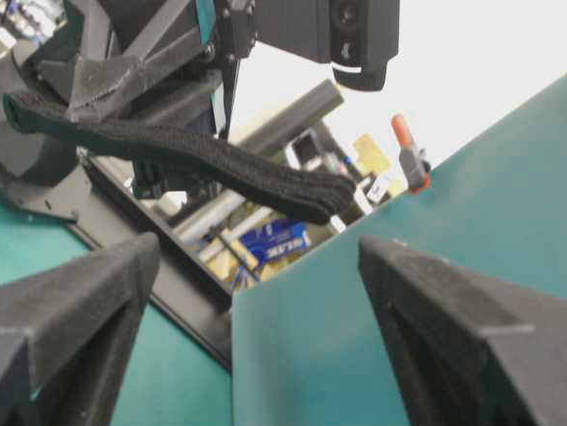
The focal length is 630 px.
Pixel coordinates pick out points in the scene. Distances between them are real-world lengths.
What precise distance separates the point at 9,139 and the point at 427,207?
0.49 meters

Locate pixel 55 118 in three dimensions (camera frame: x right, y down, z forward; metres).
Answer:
(-0.072, -0.030, 0.200)

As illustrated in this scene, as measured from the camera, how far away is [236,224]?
348.8 centimetres

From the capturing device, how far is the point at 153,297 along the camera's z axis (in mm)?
702

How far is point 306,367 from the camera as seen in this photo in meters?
0.70

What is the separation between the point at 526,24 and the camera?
3367 mm

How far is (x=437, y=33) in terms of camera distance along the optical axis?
3416 millimetres

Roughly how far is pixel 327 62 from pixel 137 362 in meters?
0.39

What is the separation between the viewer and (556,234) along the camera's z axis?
61.6cm

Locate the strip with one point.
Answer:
(200,166)

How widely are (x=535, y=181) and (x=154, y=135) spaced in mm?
603

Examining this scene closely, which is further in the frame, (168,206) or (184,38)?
(168,206)

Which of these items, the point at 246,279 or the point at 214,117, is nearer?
the point at 214,117

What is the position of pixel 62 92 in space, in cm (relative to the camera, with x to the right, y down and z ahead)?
(-21.4, -11.7, 61.3)

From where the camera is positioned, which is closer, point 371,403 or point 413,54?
point 371,403

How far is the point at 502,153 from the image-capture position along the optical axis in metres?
0.78

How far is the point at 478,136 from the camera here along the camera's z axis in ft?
2.78

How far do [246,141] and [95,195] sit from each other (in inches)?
97.16
